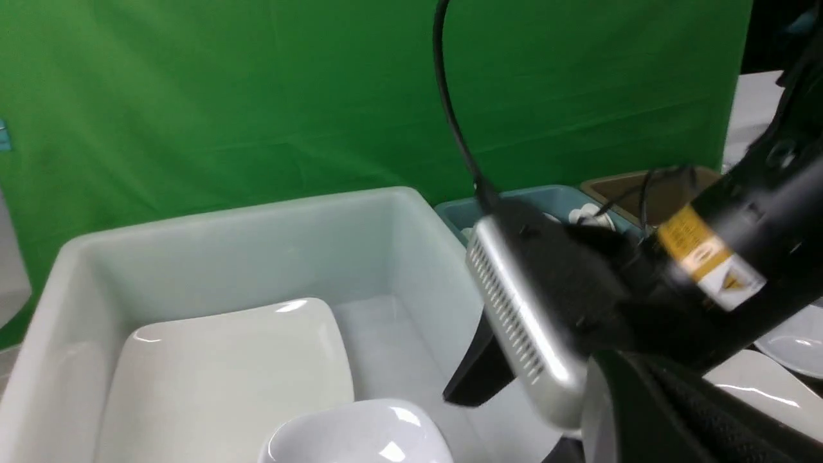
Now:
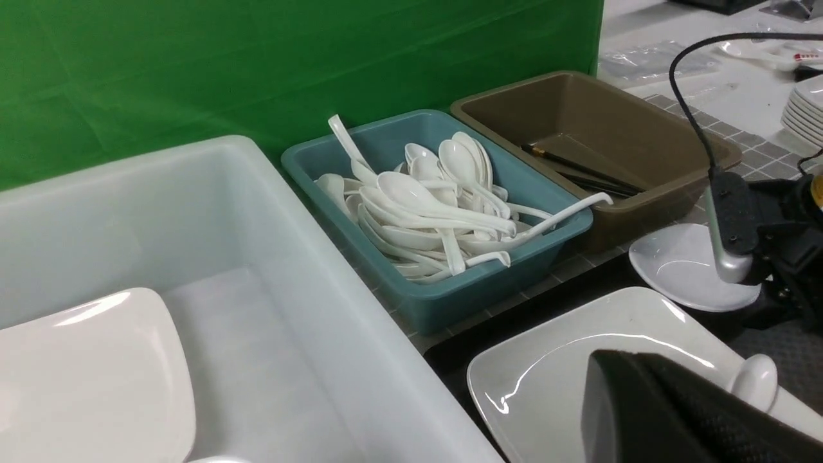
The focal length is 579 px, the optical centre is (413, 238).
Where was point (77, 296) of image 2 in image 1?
[266, 298]
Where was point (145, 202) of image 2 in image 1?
[330, 229]
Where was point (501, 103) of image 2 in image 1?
[628, 186]
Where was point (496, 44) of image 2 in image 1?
[627, 136]
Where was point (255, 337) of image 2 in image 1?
[399, 350]
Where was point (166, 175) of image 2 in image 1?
[349, 210]
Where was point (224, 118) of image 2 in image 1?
[395, 174]
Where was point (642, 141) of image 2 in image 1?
hidden
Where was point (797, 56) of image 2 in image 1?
out of view
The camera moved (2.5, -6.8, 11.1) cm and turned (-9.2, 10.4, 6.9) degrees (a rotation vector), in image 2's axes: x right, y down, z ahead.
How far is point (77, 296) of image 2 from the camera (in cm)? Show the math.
In image 1: (266, 298)
Lens distortion: small
Corrected for the turn = (266, 298) rotated by (9.2, -10.4, -6.9) degrees = (152, 230)
Disparity in x = 152 - 77 = 75 px
Pixels from centre = 152 - 413 = -261 px
Depth = (focal length · move right - pixels from centre · move ahead) / disparity = (579 · 2.5 - (-261) · 11.1) / 75 = (1447.5 - (-2897.1)) / 75 = 4344.6 / 75 = 57.9 cm
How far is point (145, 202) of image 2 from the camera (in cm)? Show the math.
In image 1: (330, 229)
Lens distortion: small
Corrected for the turn = (330, 229) rotated by (9.2, -10.4, -6.9) degrees = (210, 150)
Disparity in x = 210 - 145 = 65 px
Pixels from centre = 210 - 413 = -203 px
Depth = (focal length · move right - pixels from centre · move ahead) / disparity = (579 · 2.5 - (-203) · 11.1) / 65 = (1447.5 - (-2253.3)) / 65 = 3700.8 / 65 = 56.9 cm
